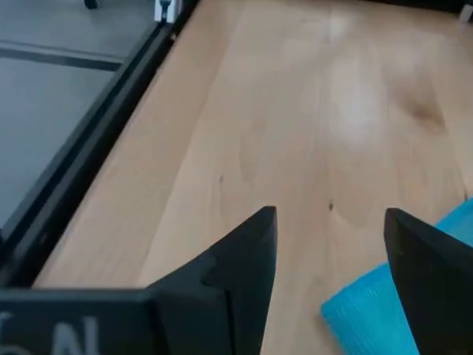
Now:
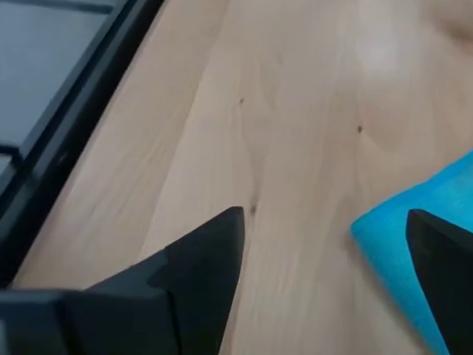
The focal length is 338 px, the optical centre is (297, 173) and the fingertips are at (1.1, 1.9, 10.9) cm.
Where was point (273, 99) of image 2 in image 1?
[251, 174]
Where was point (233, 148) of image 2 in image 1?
[212, 227]
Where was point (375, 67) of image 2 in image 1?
[345, 141]
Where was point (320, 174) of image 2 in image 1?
[293, 254]
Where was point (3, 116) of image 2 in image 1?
out of view
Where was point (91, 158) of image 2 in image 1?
[73, 238]
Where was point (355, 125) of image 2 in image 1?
[327, 202]
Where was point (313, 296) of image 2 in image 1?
out of view
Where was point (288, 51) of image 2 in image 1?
[266, 126]
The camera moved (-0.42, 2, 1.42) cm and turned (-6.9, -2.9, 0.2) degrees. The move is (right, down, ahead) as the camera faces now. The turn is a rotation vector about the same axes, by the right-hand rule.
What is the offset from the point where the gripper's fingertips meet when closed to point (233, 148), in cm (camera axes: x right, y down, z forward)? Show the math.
In image 1: (212, 227)
Lens distortion: small
With the camera's turn undone = (212, 227) rotated by (6.9, 2.9, -0.2) degrees = (231, 186)
Parallax in y = 186 − 148 = 38 px
Pixels from centre = 186 − 173 = 13 px
Depth = (focal length × move down − pixels from centre × move ahead) ÷ parallax = (338 × 2 − 13 × 1.42) ÷ 38 = (676 − 18.46) ÷ 38 = 657.54 ÷ 38 = 17.3 cm
Right of the camera = (x − centre x) × depth ÷ focal length = (233 − 297) × 17.3 ÷ 338 = -3.3 cm
Down from the camera = (y − centre y) × depth ÷ focal length = (148 − 173) × 17.3 ÷ 338 = -1.3 cm
Offset = (right, down, depth) − fingertips = (-3.3, -1.3, 17.3) − (1.1, 1.9, 10.9) = (-4.4, -3.2, 6.4) cm
Between the fingers? no
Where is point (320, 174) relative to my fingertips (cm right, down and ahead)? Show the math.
In image 1: (293, 254)
Lens distortion: small
With the camera's turn undone = (293, 254) rotated by (6.9, 2.9, -0.2) degrees = (310, 212)
Parallax in y = 212 − 174 = 38 px
Pixels from centre = 212 − 173 = 39 px
Depth = (focal length × move down − pixels from centre × move ahead) ÷ parallax = (338 × 2 − 39 × 1.42) ÷ 38 = (676 − 55.38) ÷ 38 = 620.62 ÷ 38 = 16.3 cm
Right of the camera = (x − centre x) × depth ÷ focal length = (320 − 297) × 16.3 ÷ 338 = 1.1 cm
Down from the camera = (y − centre y) × depth ÷ focal length = (174 − 173) × 16.3 ÷ 338 = 0.0 cm
Offset = (right, down, depth) − fingertips = (1.1, 0.0, 16.3) − (1.1, 1.9, 10.9) = (0.0, -1.9, 5.4) cm
Between the fingers? no
